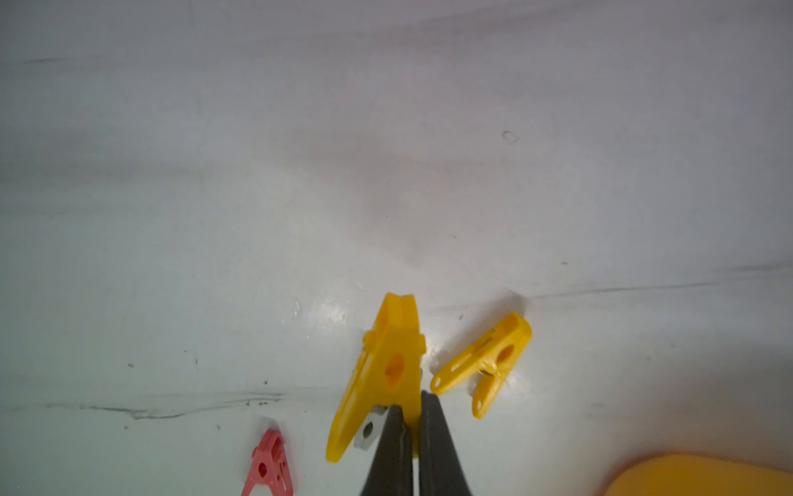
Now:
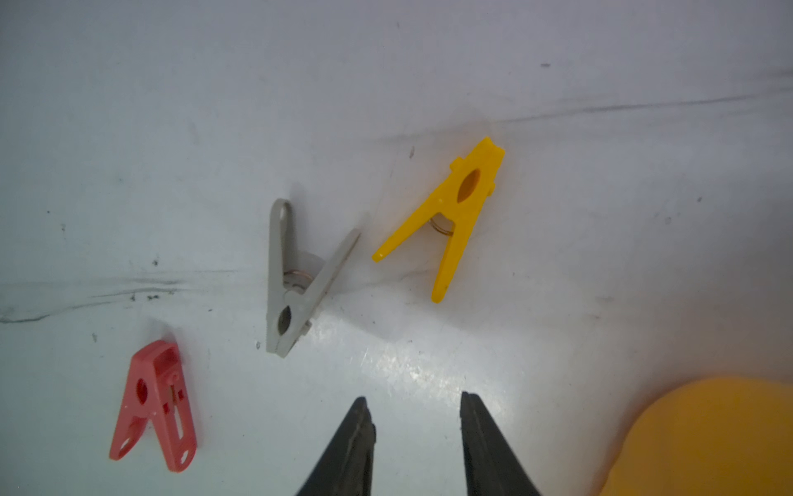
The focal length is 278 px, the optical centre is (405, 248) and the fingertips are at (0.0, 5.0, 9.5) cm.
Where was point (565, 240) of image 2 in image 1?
[572, 370]
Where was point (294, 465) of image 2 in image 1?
out of view
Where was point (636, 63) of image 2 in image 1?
[630, 261]
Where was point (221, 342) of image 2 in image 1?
[313, 430]
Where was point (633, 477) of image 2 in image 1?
out of view
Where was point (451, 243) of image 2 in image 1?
[491, 386]
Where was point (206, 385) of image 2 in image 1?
[301, 455]
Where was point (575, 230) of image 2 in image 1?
[579, 364]
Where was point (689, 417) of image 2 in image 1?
[652, 479]
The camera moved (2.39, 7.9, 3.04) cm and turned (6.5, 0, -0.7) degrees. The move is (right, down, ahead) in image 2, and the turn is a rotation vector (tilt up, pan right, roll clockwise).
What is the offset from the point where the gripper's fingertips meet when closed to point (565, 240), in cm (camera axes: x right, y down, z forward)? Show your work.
Match in image 1: (572, 370)
Lens distortion: small
With the camera's turn undone = (572, 370) rotated by (-6.5, 0, 0.7) degrees = (580, 412)
Disparity in y = 412 - 240 = 172 px
Pixels from centre = 412 - 248 = 164 px
Depth = (focal length * move down - pixels from centre * move ahead) / disparity = (278 * 7.9 - 164 * 3.04) / 172 = (2196.2 - 498.56) / 172 = 1697.64 / 172 = 9.9 cm
Right of the camera = (x - centre x) * depth / focal length = (565 - 405) * 9.9 / 278 = 5.7 cm
Down from the camera = (y - centre y) * depth / focal length = (240 - 248) * 9.9 / 278 = -0.3 cm
From the fingertips = (right, down, depth) - fingertips = (5.7, -0.3, 9.9) - (0.0, 5.0, 9.5) = (5.7, -5.3, 0.4) cm
If I closed now, would that point be between the fingertips? no
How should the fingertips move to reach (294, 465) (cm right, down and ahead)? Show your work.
Match in image 1: out of view, so can't triangulate
Depth by eye ≈ 13.4 cm
Right of the camera ≈ -5.4 cm
Down from the camera ≈ 9.8 cm
From the fingertips = (right, down, depth) - fingertips = (-5.4, 9.8, 13.4) - (0.0, 5.0, 9.5) = (-5.4, 4.8, 3.9) cm
If I closed now, would that point be between the fingertips? no
